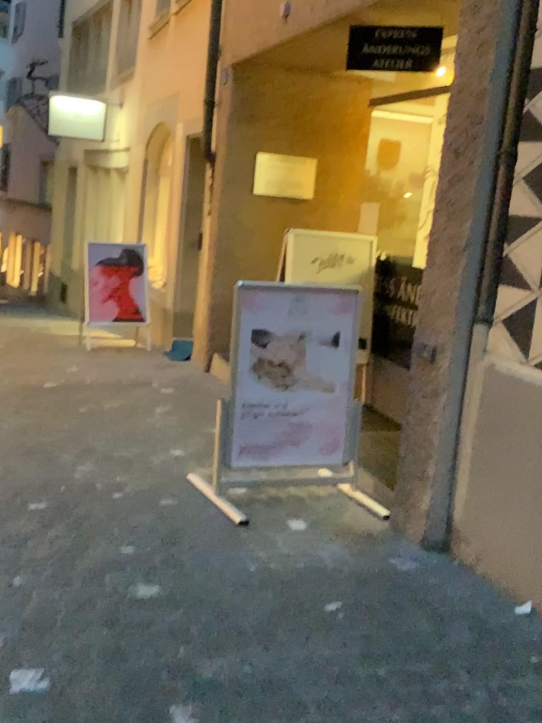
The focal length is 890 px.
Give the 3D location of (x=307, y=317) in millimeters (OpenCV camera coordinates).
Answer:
(170, -206, 4163)

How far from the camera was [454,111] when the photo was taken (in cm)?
363

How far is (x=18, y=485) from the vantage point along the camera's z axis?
4.06m

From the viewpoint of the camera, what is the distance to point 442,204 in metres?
3.70

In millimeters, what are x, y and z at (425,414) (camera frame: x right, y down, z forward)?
(643, 218, 3765)

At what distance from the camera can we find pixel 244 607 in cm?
303

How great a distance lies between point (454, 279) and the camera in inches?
144

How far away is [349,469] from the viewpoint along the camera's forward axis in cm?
457

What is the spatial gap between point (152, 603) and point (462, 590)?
3.73 feet

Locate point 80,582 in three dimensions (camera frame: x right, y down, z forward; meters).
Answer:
(-0.66, 0.76, 3.09)

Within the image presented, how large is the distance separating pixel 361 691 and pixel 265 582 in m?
0.78

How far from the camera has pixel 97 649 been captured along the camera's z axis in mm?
2631

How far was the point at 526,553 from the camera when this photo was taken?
3271 millimetres

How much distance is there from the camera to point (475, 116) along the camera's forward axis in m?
3.50
